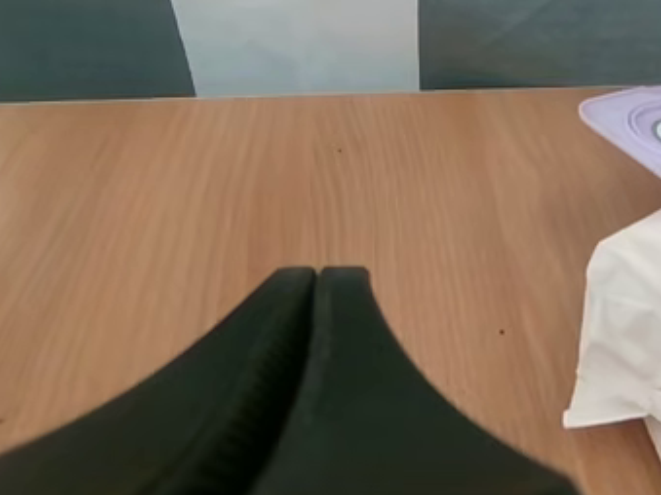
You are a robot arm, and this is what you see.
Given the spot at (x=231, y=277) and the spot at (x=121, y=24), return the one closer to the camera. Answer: Out of the spot at (x=231, y=277) and the spot at (x=121, y=24), closest to the camera is the spot at (x=231, y=277).
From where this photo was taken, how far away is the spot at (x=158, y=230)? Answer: Relative to the camera, the spot at (x=158, y=230) sits at a depth of 13.9 inches.
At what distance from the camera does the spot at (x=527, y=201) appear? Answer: Relative to the camera, the spot at (x=527, y=201) sits at a depth of 13.8 inches.
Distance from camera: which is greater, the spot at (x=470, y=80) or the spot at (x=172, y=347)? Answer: Depth comparison of the spot at (x=470, y=80) and the spot at (x=172, y=347): the farther is the spot at (x=470, y=80).
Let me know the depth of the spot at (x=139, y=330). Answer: The distance between the lens and the spot at (x=139, y=330) is 12.0 inches.
